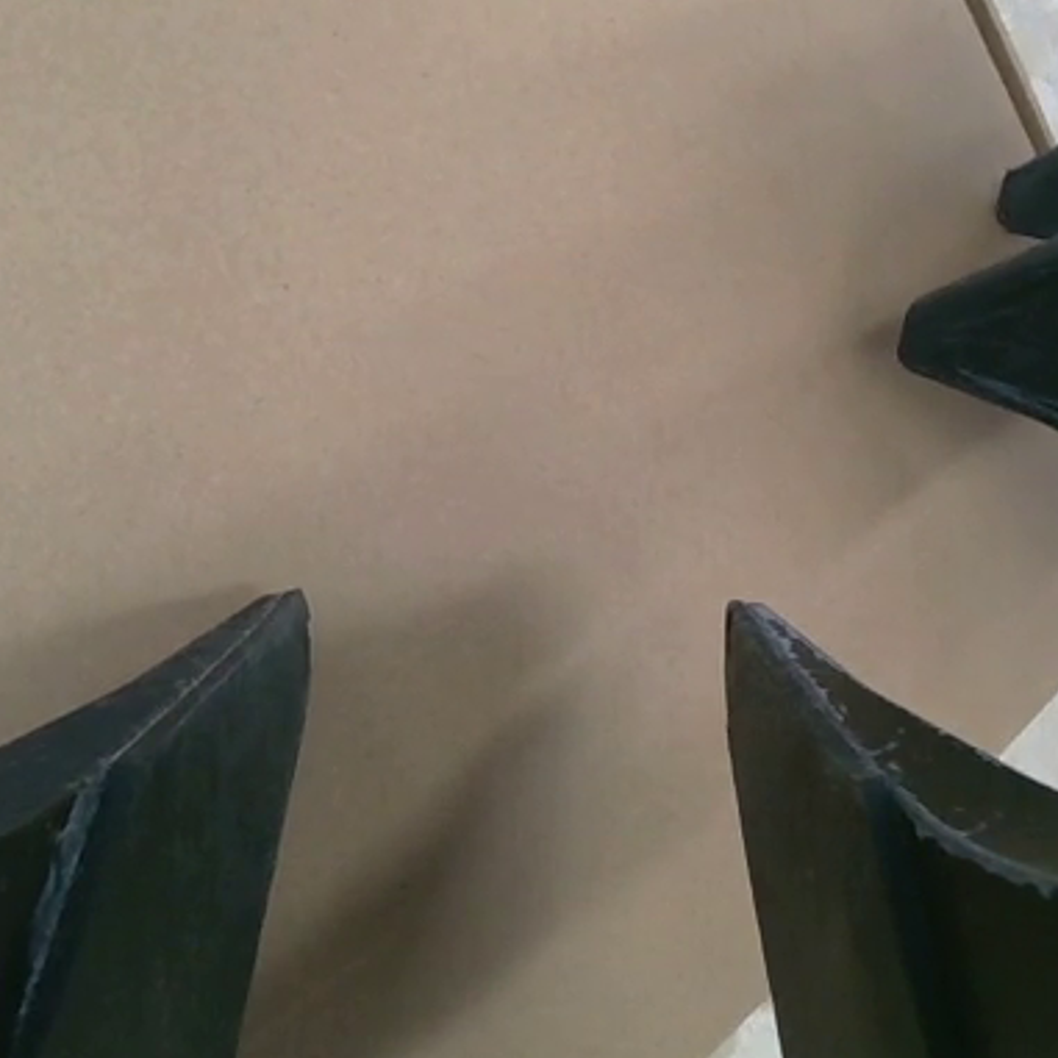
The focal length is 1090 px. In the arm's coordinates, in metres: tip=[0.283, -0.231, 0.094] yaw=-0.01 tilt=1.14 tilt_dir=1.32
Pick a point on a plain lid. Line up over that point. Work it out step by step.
Plain lid: at (390, 242)
Going straight down, the gripper lands at: (460, 632)
Error right in the image ≈ -0.016 m
Error up in the image ≈ 0.059 m
Image right, in the arm's axes = (cos(yaw), sin(yaw)) = (cos(-0.01), sin(-0.01)) = (1.000, -0.010)
Image up, in the arm's axes = (-sin(yaw), cos(yaw)) = (0.010, 1.000)
Move = error right * image right + error up * image up = -0.016 * (1.000, -0.010) + 0.059 * (0.010, 1.000) = (-0.015, 0.059) m
Target = tip + move = (0.283, -0.231) + (-0.015, 0.059) = (0.268, -0.172) m
Distance to move = sqrt((-0.015)^2 + 0.059^2) = 0.061 m
Lined up before the move (within 0.02 m)? 0.061 >= 0.02, so no
